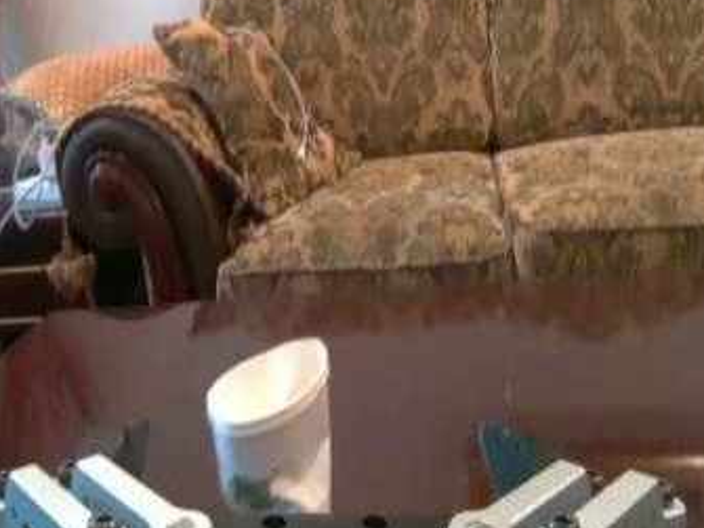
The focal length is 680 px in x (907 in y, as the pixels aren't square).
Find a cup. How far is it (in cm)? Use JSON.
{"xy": [274, 423], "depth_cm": 36.1}
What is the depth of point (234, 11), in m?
1.754
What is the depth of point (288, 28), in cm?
172.5
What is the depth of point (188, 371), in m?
0.671
